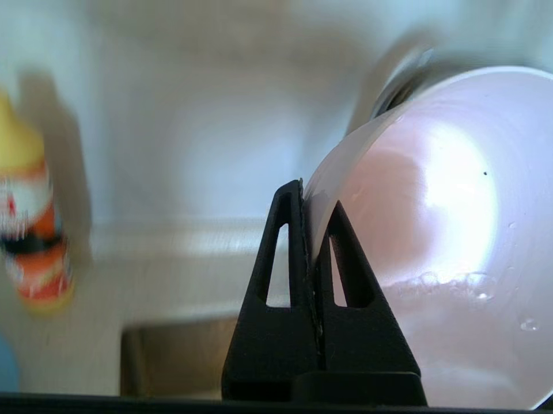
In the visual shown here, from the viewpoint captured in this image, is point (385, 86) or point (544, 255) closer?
point (544, 255)

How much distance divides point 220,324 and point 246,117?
254 millimetres

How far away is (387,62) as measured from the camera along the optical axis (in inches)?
17.32

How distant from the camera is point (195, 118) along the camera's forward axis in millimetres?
419

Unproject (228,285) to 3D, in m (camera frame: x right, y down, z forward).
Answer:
(-0.064, 0.104, 0.493)

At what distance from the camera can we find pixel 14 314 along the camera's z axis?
0.400m

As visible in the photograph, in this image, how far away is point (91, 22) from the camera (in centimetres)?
32.7

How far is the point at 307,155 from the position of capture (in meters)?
0.501

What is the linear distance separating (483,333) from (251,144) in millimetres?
340

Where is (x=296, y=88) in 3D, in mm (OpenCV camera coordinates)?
(22, -135, 430)

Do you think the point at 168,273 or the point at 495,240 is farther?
the point at 168,273

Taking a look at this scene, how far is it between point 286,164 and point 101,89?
0.237m

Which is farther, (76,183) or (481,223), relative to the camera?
(76,183)

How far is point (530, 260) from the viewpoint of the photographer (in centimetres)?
18.8

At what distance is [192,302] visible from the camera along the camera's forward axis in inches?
18.18

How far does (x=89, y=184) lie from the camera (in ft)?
1.427

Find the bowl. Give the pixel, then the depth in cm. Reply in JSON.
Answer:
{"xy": [473, 229], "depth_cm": 19.2}

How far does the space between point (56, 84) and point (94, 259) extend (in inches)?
8.98
